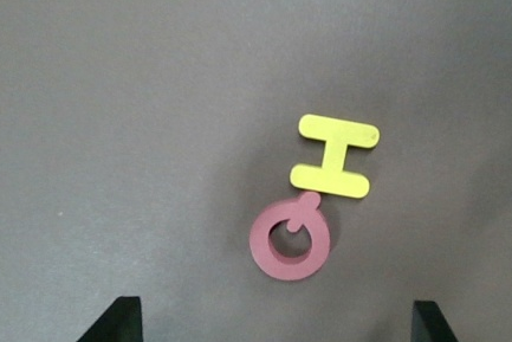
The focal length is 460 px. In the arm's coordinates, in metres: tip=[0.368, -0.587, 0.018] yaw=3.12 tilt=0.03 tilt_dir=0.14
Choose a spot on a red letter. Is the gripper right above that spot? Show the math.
Red letter: pixel (290, 239)
Spot straight below the gripper: (284, 290)
Offset right in the picture ~ 0.004 m
Offset up in the picture ~ 0.022 m
Picture right, in the arm's axes = (cos(yaw), sin(yaw)) = (cos(3.12), sin(3.12)) = (-1.000, 0.022)
Picture up, in the arm's axes = (-sin(yaw), cos(yaw)) = (-0.022, -1.000)
Move = offset right * picture right + offset up * picture up = 0.004 * (-1.000, 0.022) + 0.022 * (-0.022, -1.000) = (-0.004, -0.022) m
Target = tip + move = (0.368, -0.587) + (-0.004, -0.022) = (0.364, -0.609) m
Distance to move = sqrt((-0.004)**2 + (-0.022)**2) = 0.022 m
Lined up (within 0.02 m)? 0.022 >= 0.02, so no
